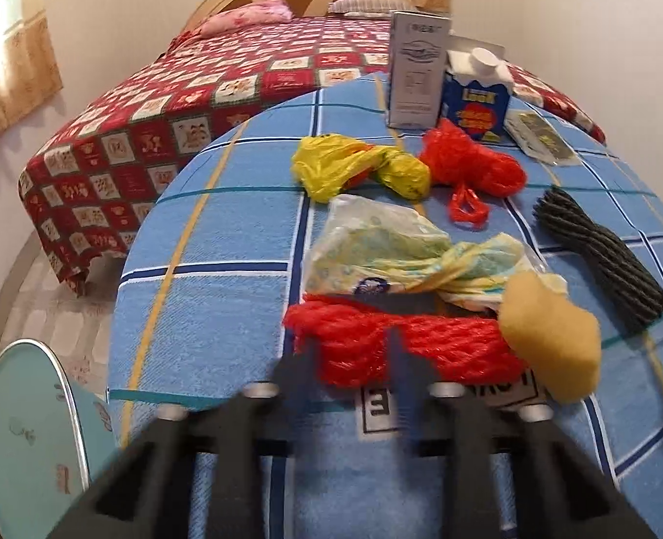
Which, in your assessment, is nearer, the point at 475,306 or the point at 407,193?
the point at 475,306

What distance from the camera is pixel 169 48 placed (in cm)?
137.9

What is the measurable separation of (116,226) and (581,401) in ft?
3.10

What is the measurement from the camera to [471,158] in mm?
189

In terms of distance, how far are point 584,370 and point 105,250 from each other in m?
1.06

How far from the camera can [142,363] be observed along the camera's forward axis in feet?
0.42

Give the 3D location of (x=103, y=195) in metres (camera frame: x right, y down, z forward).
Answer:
(-0.589, -0.181, 0.587)

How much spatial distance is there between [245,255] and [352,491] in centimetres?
13.7

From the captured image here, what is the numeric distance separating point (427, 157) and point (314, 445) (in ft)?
0.65

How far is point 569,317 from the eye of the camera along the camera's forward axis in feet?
0.29

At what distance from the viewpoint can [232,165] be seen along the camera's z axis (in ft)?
0.78

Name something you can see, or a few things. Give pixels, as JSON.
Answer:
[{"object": "red foam net", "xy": [449, 347]}]

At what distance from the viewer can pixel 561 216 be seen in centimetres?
16.2

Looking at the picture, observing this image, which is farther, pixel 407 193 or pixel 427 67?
pixel 427 67

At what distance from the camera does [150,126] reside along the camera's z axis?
1.550ft

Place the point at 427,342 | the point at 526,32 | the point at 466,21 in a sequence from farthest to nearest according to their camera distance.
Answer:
1. the point at 466,21
2. the point at 526,32
3. the point at 427,342

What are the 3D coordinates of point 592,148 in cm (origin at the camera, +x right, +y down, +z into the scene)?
(34.8, -16.1, 26.5)

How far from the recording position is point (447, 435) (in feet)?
0.21
